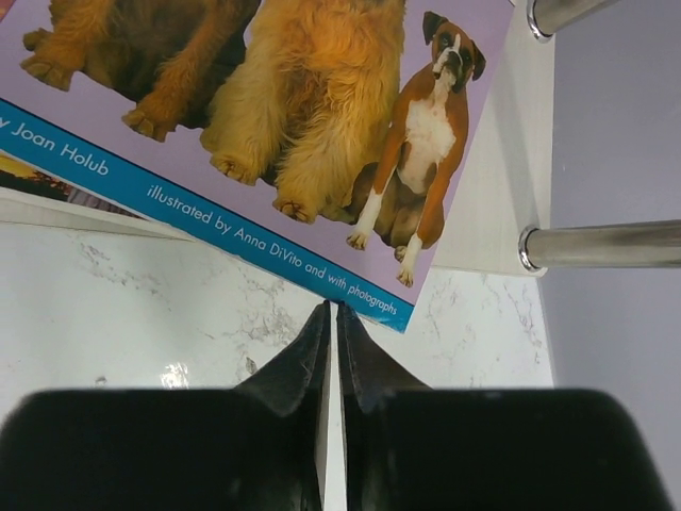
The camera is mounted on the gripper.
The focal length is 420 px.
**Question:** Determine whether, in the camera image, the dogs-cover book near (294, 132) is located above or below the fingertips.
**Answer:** above

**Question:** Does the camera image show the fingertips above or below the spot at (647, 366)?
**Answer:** above

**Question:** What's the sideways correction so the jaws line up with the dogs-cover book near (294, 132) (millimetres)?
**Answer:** 13 left

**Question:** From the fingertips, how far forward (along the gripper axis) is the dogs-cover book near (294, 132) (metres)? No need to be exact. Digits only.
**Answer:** 0.04

